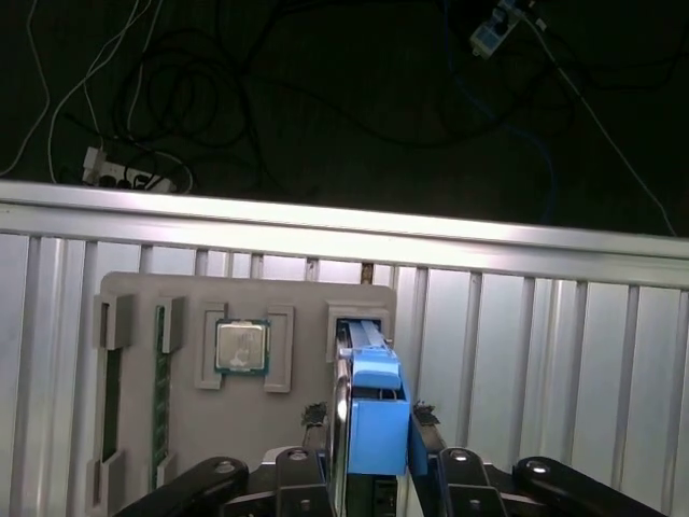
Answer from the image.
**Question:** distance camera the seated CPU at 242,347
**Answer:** roughly 28.8 centimetres

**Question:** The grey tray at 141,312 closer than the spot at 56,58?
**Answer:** yes

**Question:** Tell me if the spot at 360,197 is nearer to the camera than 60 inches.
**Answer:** yes

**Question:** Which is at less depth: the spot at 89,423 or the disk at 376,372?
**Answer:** the disk at 376,372

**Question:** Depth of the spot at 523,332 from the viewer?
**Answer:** roughly 31.2 centimetres

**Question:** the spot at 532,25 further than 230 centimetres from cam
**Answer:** no

